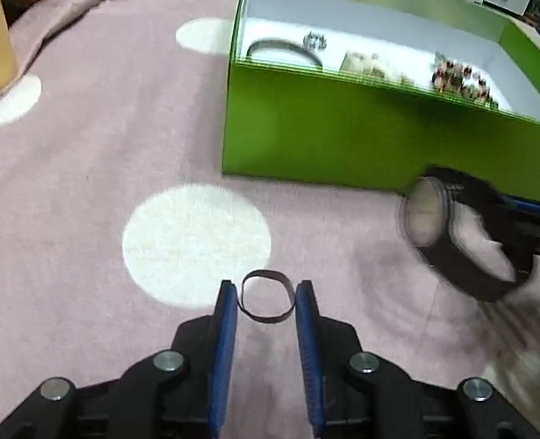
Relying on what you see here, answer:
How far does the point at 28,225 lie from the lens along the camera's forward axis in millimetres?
165

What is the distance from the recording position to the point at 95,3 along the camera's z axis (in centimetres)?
30.5

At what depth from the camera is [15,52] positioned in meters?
0.238

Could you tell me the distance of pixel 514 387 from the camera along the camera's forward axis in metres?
0.151

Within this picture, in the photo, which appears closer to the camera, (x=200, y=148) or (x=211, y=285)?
(x=211, y=285)

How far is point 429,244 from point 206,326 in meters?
0.091

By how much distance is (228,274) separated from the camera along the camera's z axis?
0.170m

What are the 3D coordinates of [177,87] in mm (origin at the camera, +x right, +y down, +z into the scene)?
(-65, -92, 244)

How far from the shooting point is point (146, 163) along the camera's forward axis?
201 millimetres

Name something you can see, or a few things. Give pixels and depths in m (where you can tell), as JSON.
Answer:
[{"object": "cloth", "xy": [70, 188], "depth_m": 0.183}, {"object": "small dark ring", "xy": [266, 297]}]

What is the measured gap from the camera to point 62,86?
0.230 metres

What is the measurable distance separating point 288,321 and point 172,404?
100 mm

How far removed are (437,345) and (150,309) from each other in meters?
0.136

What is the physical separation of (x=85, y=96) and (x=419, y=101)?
21.1 centimetres

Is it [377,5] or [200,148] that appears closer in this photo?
[200,148]

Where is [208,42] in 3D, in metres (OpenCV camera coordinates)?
(-0.052, -0.148, 0.286)

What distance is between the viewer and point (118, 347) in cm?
14.2
